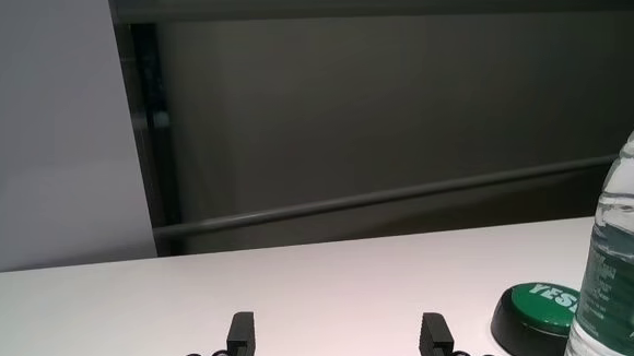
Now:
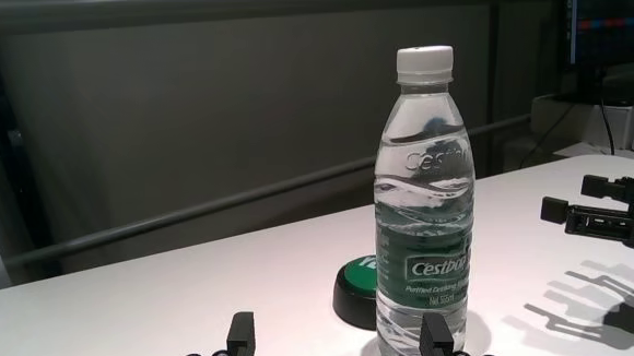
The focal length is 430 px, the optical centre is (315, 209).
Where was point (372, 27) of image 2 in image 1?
[522, 32]
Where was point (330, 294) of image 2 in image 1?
[489, 317]
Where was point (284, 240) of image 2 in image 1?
[426, 250]
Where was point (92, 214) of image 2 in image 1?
[219, 198]
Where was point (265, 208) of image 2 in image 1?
[381, 212]
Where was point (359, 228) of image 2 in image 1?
[511, 249]
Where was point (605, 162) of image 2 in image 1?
out of view
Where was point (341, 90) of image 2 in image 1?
[478, 97]
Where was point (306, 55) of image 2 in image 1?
[447, 58]
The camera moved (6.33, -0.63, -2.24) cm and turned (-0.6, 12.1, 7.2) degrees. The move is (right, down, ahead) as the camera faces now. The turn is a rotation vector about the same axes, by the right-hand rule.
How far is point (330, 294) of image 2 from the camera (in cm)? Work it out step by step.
Same point in image 1: (489, 317)
Lens distortion: small
Without the rotation = (489, 317) rotated by (0.6, -12.1, -7.2) degrees = (401, 290)
Shift in x = 401 - 330 = 71 px
Pixels from centre = 401 - 315 = 86 px
Depth = (focal length · move right - pixels from centre · move ahead) / shift = (430 · 6.33 - 86 · (-2.24)) / 71 = (2721.9 - (-192.64)) / 71 = 2914.54 / 71 = 41.0 cm
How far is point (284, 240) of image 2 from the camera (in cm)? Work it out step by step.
Same point in image 1: (426, 250)
Lens distortion: small
Without the rotation = (426, 250) rotated by (0.6, -12.1, -7.2) degrees = (337, 236)
Shift in x = 337 - 284 = 53 px
Pixels from centre = 337 - 315 = 22 px
Depth = (focal length · move right - pixels from centre · move ahead) / shift = (430 · 6.33 - 22 · (-2.24)) / 53 = (2721.9 - (-49.28)) / 53 = 2771.18 / 53 = 52.3 cm
